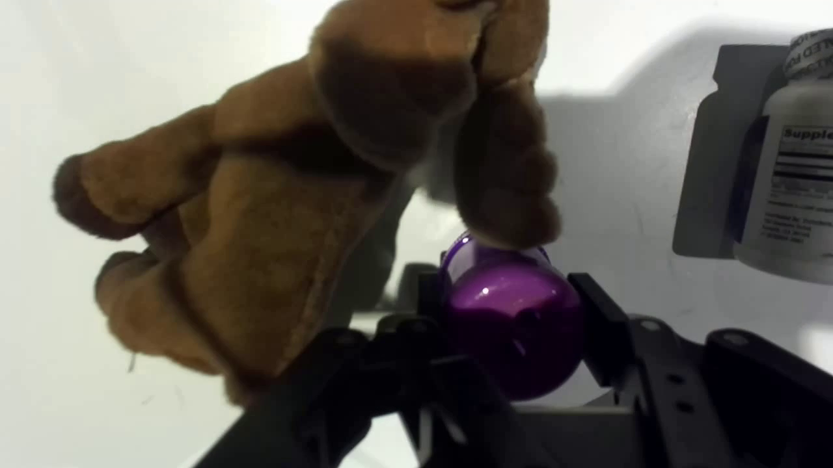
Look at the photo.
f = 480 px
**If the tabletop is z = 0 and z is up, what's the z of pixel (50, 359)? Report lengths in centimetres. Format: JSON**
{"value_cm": 0.0}

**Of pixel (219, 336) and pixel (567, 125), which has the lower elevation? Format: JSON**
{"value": "pixel (567, 125)"}

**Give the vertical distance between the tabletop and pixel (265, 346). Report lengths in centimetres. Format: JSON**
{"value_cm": 8.8}

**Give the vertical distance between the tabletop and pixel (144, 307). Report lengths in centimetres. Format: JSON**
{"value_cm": 8.1}

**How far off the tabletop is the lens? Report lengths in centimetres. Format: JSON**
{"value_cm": 20.2}

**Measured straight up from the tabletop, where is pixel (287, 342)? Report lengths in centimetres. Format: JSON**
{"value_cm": 8.6}

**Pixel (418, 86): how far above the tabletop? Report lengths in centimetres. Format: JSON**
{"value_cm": 8.5}

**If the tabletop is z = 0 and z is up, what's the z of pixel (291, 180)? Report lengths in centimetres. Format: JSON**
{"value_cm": 7.0}

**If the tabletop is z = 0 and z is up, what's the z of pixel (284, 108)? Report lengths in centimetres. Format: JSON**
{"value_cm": 6.4}

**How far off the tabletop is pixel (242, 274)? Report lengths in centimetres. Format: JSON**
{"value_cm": 8.3}

